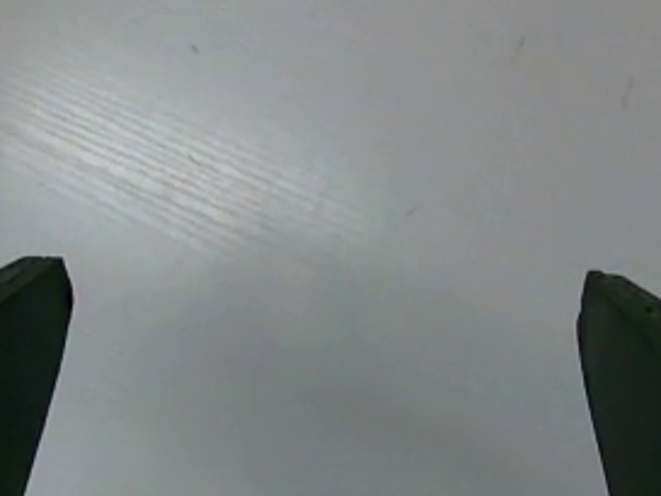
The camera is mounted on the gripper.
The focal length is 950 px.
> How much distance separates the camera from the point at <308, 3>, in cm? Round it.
Somewhere near 49cm.
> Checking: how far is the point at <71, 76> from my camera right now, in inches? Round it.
The point at <71, 76> sits about 19in away.
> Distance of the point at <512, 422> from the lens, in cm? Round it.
The point at <512, 422> sits about 50cm away.
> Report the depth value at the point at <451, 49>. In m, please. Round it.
Estimated at 0.50m.
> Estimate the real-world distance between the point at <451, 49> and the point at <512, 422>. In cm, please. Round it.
Straight line: 20cm.
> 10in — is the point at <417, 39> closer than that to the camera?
no
